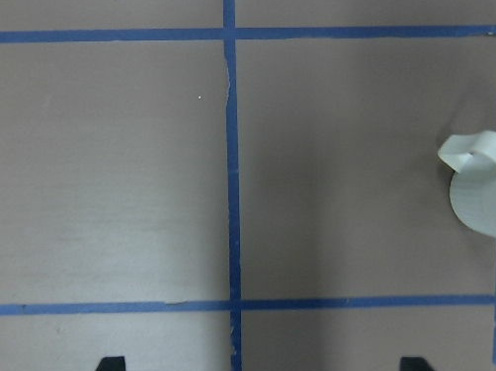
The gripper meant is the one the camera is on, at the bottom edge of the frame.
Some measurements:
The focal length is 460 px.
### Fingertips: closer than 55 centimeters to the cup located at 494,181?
yep

